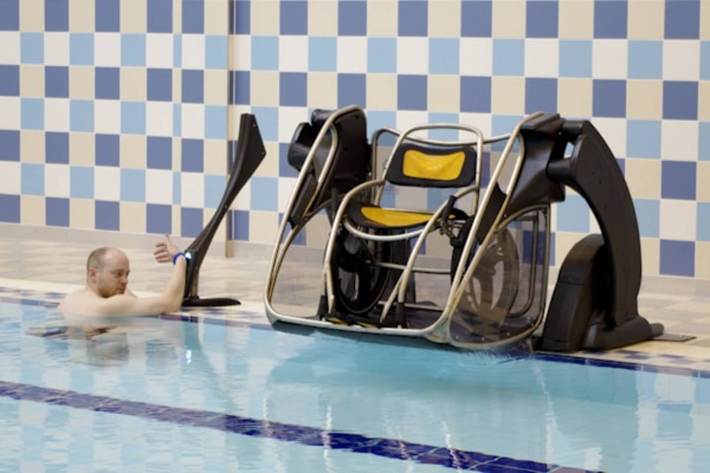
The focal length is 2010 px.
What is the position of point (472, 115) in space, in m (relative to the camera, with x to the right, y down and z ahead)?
(0.65, -0.67, 11.05)

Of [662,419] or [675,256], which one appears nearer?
[662,419]

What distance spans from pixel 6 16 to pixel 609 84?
4514mm

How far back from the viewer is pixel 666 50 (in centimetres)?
1031

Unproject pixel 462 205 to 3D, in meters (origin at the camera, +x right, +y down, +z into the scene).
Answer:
(0.45, -0.13, 8.40)

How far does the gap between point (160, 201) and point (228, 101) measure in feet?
2.66

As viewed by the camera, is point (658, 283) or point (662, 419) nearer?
point (662, 419)

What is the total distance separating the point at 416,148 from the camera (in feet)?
28.4

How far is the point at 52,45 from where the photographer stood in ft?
42.4

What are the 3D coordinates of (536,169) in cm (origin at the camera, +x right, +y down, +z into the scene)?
(71, -26, 787)

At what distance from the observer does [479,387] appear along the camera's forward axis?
746cm

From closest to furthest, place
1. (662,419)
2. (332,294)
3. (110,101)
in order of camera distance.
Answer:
(662,419), (332,294), (110,101)

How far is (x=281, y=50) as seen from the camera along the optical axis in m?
11.8

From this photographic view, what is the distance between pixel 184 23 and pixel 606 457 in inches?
265

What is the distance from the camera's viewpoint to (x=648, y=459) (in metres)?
5.98

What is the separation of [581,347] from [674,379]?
2.48ft

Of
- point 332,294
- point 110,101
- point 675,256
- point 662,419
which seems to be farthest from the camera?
point 110,101

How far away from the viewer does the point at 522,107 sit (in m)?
10.9

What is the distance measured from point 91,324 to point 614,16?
330 cm

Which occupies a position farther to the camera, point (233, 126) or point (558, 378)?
point (233, 126)

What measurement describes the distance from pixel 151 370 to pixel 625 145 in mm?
3725

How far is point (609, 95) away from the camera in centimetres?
1057

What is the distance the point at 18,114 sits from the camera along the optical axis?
13.1m
